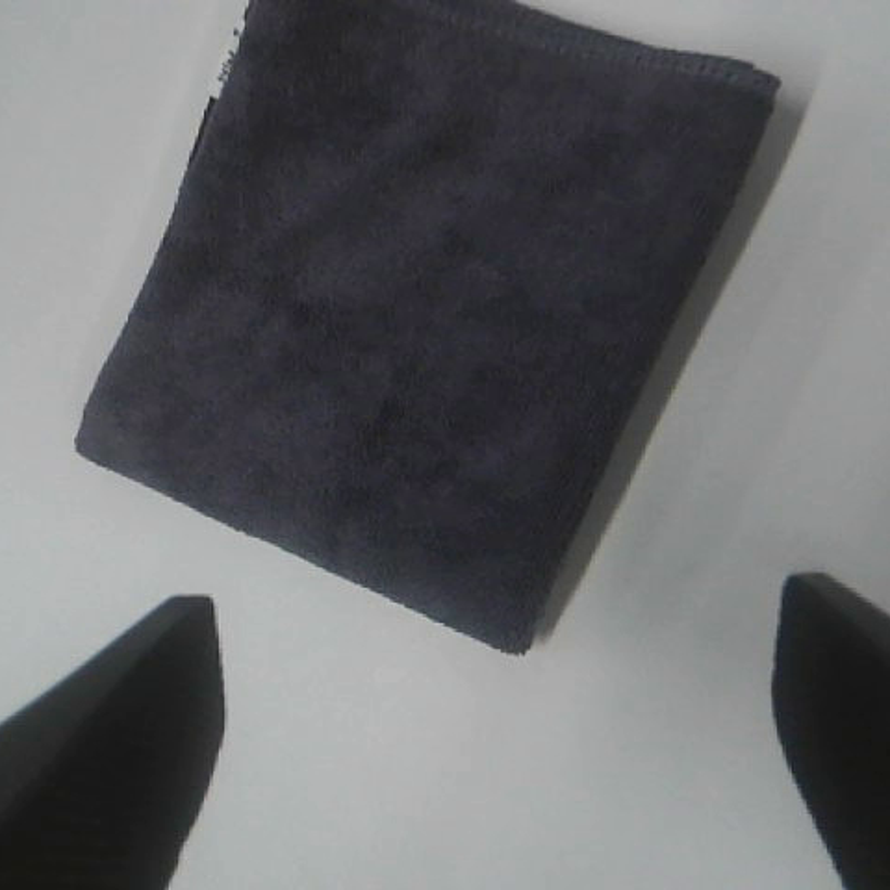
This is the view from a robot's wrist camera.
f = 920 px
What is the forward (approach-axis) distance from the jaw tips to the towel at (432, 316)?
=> 13.1 centimetres.
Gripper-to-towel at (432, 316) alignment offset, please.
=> Left 1.1 centimetres; up 1.0 centimetres.
